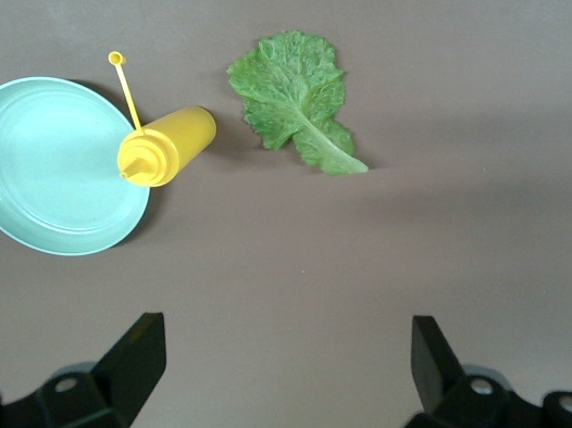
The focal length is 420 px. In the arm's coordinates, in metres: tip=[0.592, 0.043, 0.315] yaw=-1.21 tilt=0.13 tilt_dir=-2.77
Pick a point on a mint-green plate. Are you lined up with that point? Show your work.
Mint-green plate: pixel (46, 165)
Where the gripper would land: (306, 162)
Error right in the image ≈ -0.291 m
Error up in the image ≈ -0.003 m
Image right, in the arm's axes = (cos(yaw), sin(yaw)) = (cos(-1.21), sin(-1.21)) = (0.353, -0.936)
Image up, in the arm's axes = (-sin(yaw), cos(yaw)) = (0.936, 0.353)
Move = error right × image right + error up × image up = -0.291 × (0.353, -0.936) + (-0.003) × (0.936, 0.353) = (-0.106, 0.271) m
New position = tip + move = (0.592, 0.043) + (-0.106, 0.271) = (0.486, 0.314) m
Distance to move = √((-0.106)² + 0.271²) = 0.291 m
Lined up (within 0.02 m)? 0.291 ≥ 0.02, so no
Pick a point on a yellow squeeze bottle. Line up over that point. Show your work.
Yellow squeeze bottle: pixel (169, 146)
Where the gripper would land: (306, 162)
Error right in the image ≈ -0.105 m
Error up in the image ≈ 0.040 m
Image right, in the arm's axes = (cos(yaw), sin(yaw)) = (cos(-1.21), sin(-1.21)) = (0.353, -0.936)
Image up, in the arm's axes = (-sin(yaw), cos(yaw)) = (0.936, 0.353)
Move = error right × image right + error up × image up = -0.105 × (0.353, -0.936) + 0.040 × (0.936, 0.353) = (0.000, 0.112) m
New position = tip + move = (0.592, 0.043) + (0.000, 0.112) = (0.592, 0.155) m
Distance to move = √(0.000² + 0.112²) = 0.112 m
Already lined up (within 0.02 m)? 0.112 ≥ 0.02, so no
